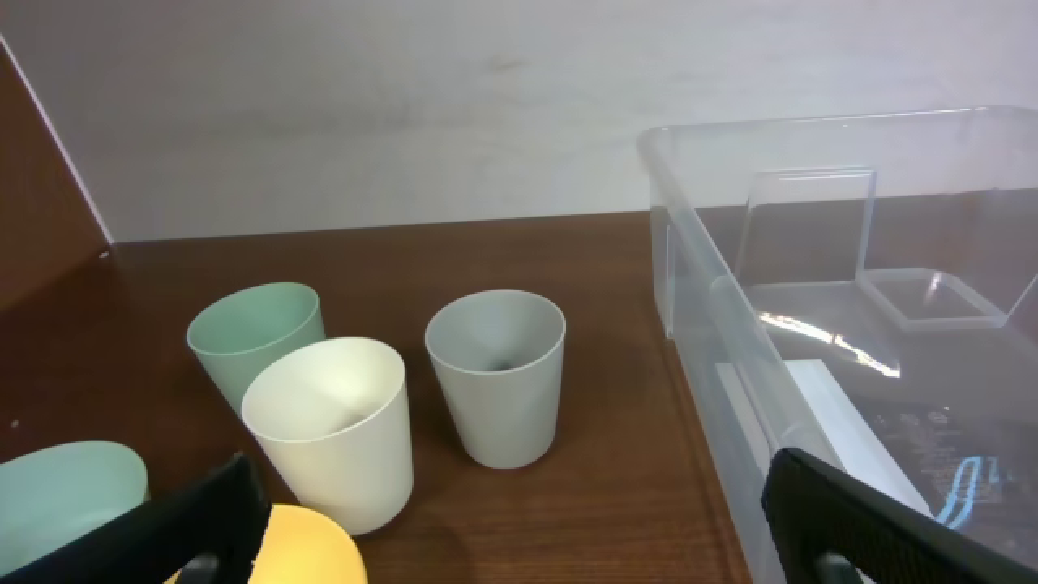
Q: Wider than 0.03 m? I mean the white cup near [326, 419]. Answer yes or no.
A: yes
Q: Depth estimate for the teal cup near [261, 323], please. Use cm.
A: It's 35.4 cm away.
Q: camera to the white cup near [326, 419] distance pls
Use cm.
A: 30.2 cm from the camera.
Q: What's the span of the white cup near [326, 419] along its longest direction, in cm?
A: That's around 10.1 cm.
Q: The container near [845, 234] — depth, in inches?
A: The depth is 16.9 in.
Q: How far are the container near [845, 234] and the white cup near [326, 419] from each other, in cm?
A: Around 41.6 cm, point to point.
